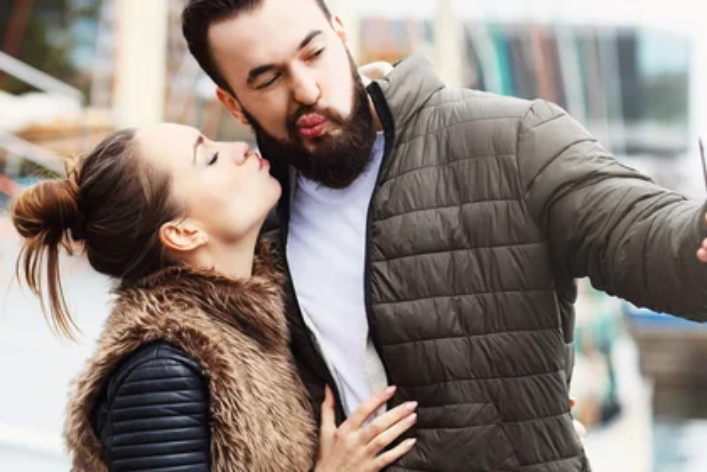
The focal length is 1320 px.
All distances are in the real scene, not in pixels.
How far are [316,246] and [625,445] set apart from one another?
43.0 ft

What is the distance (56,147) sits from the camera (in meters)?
6.66

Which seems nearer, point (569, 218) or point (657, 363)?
point (569, 218)

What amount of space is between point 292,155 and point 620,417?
43.6 feet

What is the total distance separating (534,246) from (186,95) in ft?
19.6

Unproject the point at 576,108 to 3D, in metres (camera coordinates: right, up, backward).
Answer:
(2.53, 1.45, -14.87)

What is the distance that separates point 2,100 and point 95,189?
5208 mm

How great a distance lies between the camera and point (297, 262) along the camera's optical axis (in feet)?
6.33

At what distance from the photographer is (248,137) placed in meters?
7.46

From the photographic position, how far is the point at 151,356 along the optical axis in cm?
173

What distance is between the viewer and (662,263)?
1477 millimetres

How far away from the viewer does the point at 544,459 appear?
5.61ft

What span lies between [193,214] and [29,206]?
0.75 feet

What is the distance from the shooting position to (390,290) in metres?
1.75

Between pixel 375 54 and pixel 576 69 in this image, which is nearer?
pixel 375 54

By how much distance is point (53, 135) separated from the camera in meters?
6.70

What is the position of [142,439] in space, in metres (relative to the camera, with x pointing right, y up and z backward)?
(-0.27, -0.26, -1.68)

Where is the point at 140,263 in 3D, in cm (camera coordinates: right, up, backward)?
(-31, -4, -190)

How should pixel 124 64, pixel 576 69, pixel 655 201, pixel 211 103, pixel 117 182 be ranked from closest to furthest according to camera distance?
pixel 655 201
pixel 117 182
pixel 124 64
pixel 211 103
pixel 576 69

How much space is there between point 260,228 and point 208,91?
5714 millimetres

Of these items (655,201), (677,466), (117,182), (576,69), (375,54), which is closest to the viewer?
(655,201)

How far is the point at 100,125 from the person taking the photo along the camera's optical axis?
6.38m

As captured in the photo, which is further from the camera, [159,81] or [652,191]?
[159,81]
